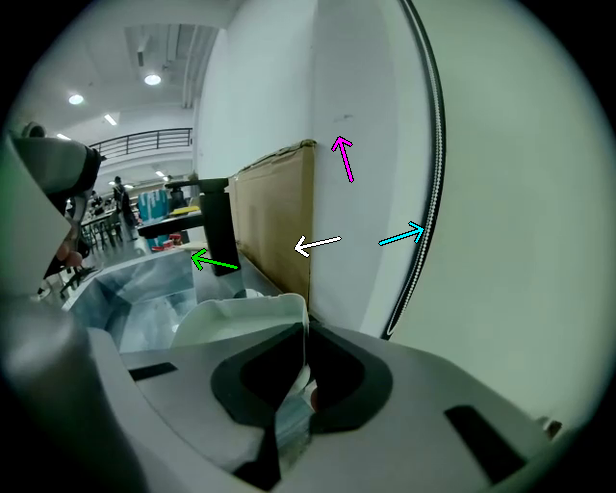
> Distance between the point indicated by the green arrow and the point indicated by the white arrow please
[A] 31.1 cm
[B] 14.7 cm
[A]
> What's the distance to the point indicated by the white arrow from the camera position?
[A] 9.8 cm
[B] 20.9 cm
[B]
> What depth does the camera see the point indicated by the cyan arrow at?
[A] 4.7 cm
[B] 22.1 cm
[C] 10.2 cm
[B]
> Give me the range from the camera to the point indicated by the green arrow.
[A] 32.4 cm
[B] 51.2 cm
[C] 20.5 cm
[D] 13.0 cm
[A]
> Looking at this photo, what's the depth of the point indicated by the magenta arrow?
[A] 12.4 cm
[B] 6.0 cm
[A]
